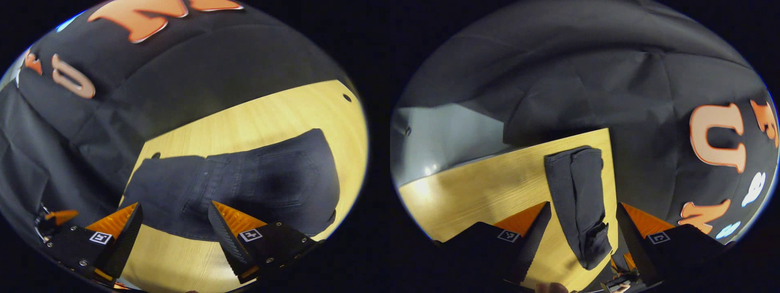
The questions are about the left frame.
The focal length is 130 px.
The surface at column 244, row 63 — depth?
It's 29.3 cm away.

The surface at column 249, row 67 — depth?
It's 30.2 cm away.

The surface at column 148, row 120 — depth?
It's 45.8 cm away.

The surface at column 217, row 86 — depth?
It's 37.4 cm away.

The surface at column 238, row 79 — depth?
It's 34.7 cm away.

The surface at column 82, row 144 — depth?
It's 45.6 cm away.

